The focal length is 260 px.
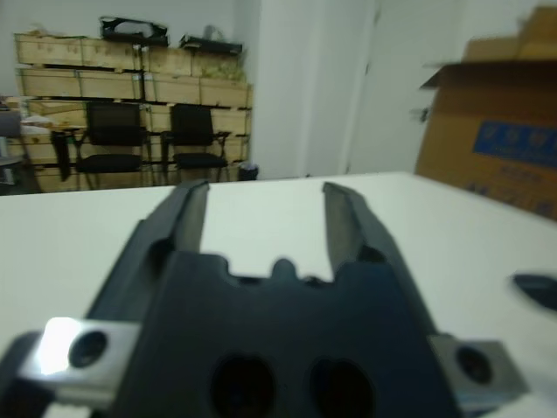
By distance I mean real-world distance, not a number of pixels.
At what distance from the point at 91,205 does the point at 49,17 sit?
281.6 cm

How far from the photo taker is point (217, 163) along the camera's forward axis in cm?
194.8

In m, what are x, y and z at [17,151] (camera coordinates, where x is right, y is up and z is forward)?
(-2.059, 0.455, 1.891)

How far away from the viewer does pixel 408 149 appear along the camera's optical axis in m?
2.27

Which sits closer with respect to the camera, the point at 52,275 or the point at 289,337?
the point at 289,337

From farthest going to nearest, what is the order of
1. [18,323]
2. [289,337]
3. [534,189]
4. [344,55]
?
[344,55] > [534,189] > [18,323] > [289,337]

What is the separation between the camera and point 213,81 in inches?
86.45

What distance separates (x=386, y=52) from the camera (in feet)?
7.77

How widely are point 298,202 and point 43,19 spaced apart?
119.13 inches

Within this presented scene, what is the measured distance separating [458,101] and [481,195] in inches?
24.70

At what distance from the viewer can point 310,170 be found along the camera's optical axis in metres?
2.70

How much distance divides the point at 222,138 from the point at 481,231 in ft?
6.65

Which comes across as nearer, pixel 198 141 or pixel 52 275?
pixel 52 275

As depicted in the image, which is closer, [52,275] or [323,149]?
[52,275]

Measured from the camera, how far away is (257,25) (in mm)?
2132

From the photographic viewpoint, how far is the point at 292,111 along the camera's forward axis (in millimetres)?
2444

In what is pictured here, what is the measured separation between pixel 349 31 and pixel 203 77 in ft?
4.57

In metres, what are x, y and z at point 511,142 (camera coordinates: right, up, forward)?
(1.317, 0.375, 1.513)

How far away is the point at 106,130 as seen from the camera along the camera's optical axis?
2.02 metres

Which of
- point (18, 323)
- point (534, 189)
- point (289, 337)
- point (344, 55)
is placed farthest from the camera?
point (344, 55)

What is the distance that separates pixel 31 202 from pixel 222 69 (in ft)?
7.51

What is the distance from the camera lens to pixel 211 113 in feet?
7.12

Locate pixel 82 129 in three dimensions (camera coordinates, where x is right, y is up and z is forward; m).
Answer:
(-1.606, 0.651, 2.023)
